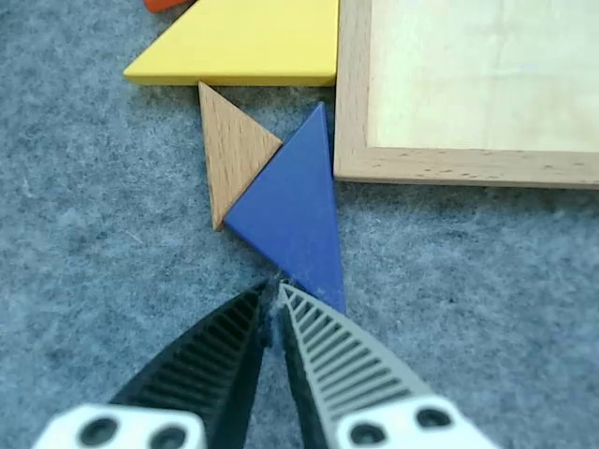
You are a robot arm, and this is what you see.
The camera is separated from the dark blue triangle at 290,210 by 5.0 inches.
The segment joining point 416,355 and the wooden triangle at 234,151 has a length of 3.3 inches.
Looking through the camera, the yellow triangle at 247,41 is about 5.2 inches away.
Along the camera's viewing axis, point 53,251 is 5.6 inches out.
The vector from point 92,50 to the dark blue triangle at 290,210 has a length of 3.5 inches.
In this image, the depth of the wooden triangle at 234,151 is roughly 5.1 inches.
